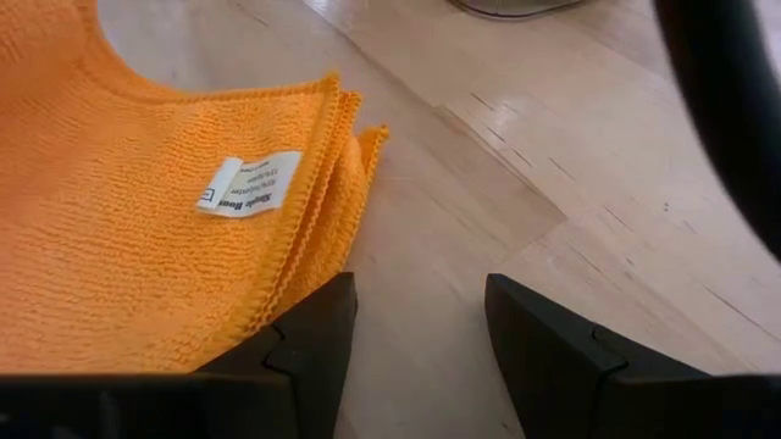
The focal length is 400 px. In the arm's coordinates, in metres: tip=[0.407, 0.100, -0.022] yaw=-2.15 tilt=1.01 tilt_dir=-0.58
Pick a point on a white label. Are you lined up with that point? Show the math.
White label: at (250, 183)
Where the gripper would land, going straight down: (425, 290)
Offset right in the image ≈ -0.054 m
Offset up in the image ≈ 0.035 m
Image right, in the arm's axes = (cos(yaw), sin(yaw)) = (cos(-2.15), sin(-2.15)) = (-0.547, -0.837)
Image up, in the arm's axes = (-sin(yaw), cos(yaw)) = (0.837, -0.547)
Move = offset right · image right + offset up · image up = -0.054 · (-0.547, -0.837) + 0.035 · (0.837, -0.547) = (0.059, 0.026) m
Target = tip + move = (0.407, 0.100) + (0.059, 0.026) = (0.466, 0.126) m
Length of the move = √(0.059² + 0.026²) = 0.064 m
Lined up (within 0.02 m)? 0.064 ≥ 0.02, so no
